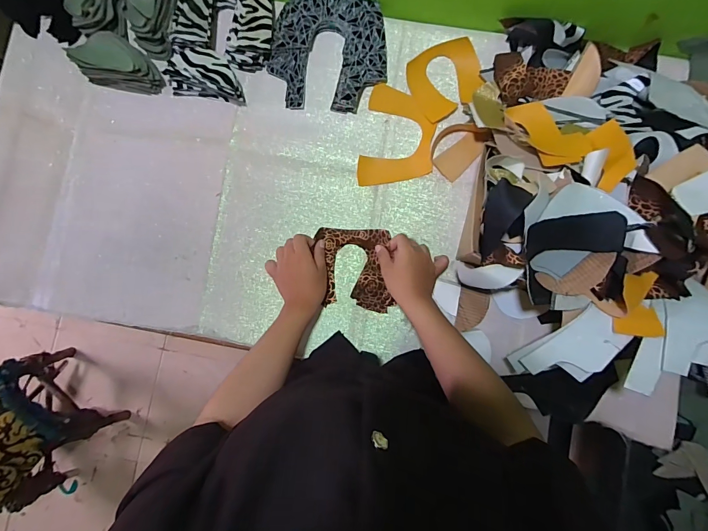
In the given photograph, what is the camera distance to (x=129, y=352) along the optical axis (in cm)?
137.4

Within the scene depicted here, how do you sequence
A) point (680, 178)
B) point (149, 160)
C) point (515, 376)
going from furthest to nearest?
point (149, 160), point (515, 376), point (680, 178)

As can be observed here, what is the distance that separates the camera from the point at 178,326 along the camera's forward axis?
602 mm

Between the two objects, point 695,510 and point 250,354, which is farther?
point 695,510

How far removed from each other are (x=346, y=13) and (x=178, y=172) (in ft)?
1.276

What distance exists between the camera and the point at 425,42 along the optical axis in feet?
2.068

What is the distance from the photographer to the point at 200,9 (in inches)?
24.01

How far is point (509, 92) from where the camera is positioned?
0.599m

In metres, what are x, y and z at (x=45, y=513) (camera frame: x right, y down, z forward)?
(-1.158, 0.931, 1.388)

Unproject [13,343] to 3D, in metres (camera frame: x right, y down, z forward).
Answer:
(-1.311, 0.299, 1.420)

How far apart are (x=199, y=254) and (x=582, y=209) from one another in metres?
0.571

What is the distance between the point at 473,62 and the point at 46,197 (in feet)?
2.511

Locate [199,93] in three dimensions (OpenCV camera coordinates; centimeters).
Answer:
(-26.6, -29.7, 63.7)

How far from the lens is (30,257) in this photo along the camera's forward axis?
635 mm

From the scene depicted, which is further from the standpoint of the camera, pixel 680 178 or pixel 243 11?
pixel 243 11

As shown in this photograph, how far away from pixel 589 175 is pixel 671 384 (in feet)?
1.157

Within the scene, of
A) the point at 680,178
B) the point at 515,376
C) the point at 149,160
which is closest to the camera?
the point at 680,178

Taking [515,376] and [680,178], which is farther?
[515,376]

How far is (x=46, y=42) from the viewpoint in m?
0.654

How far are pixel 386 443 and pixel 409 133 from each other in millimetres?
505

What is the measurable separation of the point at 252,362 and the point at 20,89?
0.648 m

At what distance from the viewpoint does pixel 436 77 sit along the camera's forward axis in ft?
2.063

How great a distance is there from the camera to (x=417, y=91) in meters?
0.633
